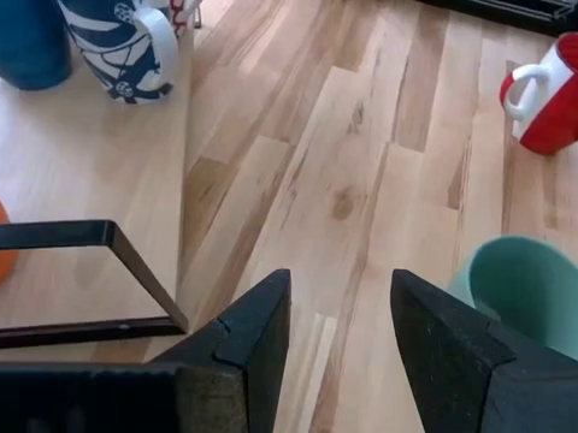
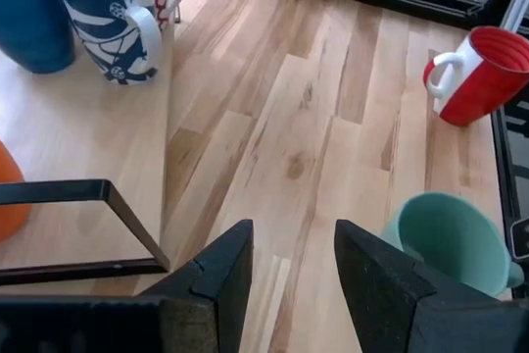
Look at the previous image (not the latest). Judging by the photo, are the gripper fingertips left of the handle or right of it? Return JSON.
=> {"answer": "right"}
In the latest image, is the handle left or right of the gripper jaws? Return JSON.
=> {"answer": "left"}
